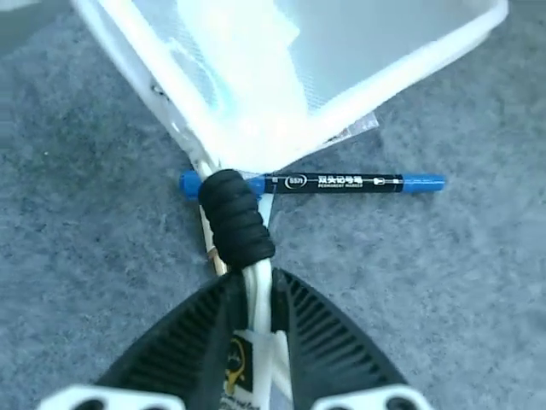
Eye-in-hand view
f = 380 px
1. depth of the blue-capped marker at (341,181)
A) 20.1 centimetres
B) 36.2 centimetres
A
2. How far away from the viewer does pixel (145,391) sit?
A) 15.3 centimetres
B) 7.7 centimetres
B
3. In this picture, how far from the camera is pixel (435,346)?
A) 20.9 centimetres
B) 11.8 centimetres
A
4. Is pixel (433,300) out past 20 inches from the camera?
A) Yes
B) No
B
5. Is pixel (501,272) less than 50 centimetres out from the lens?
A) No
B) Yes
B
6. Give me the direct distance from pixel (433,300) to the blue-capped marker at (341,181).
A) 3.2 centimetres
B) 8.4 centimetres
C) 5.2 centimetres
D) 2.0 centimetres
B
